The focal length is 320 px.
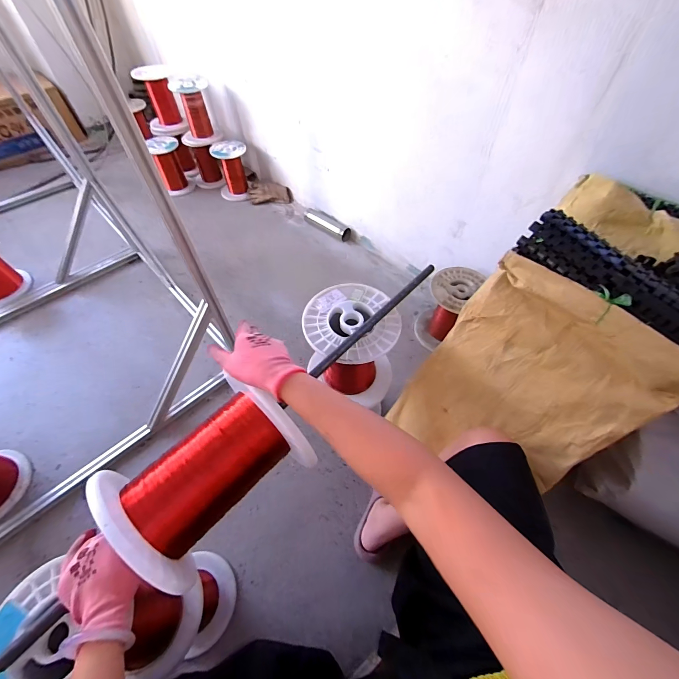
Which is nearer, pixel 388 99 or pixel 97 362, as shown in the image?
pixel 388 99

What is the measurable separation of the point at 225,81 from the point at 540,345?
173.7cm

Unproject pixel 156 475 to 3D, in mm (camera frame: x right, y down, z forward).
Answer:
(-241, 179, 425)

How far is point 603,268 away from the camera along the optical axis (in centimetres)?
46.6

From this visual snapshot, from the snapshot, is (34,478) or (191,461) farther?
(34,478)

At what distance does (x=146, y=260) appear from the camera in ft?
4.117

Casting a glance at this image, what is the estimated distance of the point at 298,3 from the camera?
101.3cm

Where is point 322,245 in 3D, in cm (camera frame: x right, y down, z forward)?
(-7.3, -40.3, 138.8)

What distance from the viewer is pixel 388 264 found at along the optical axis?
1366mm

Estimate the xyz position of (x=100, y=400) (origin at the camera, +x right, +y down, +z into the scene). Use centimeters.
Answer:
(-78.1, 19.9, 105.2)

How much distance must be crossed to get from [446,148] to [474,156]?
10.2cm

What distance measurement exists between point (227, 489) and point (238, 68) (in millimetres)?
1665

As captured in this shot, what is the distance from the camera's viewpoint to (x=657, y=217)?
56.5 cm

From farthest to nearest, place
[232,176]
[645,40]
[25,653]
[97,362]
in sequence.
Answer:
[232,176] → [97,362] → [645,40] → [25,653]

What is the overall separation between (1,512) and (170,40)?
6.936 feet

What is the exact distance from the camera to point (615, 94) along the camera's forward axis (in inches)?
25.28

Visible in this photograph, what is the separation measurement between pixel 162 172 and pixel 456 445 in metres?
1.801

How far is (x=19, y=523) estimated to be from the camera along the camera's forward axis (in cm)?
83.4

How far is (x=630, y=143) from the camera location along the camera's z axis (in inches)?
26.72

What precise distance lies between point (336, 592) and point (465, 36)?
135.0 cm

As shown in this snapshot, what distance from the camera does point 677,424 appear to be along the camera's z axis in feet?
2.327

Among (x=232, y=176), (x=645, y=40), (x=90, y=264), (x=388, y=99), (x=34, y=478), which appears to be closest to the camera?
(x=645, y=40)

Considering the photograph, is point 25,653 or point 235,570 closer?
point 25,653
